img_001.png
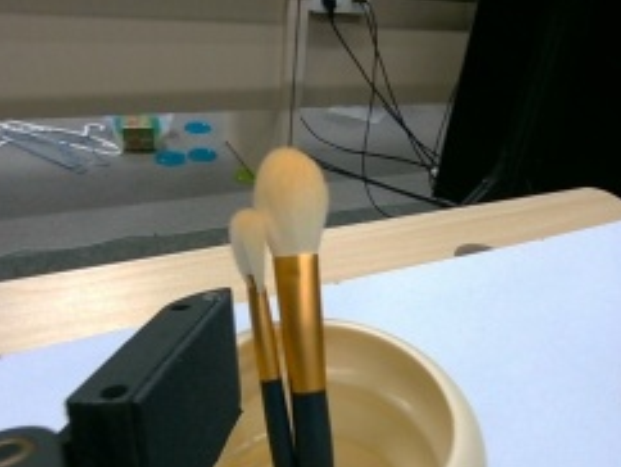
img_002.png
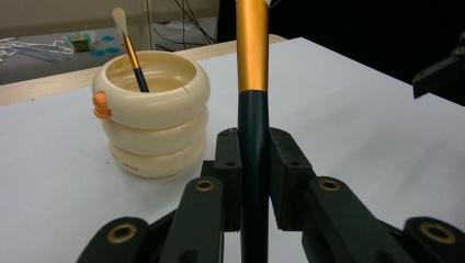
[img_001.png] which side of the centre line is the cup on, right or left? Right.
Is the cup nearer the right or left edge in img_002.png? Left.
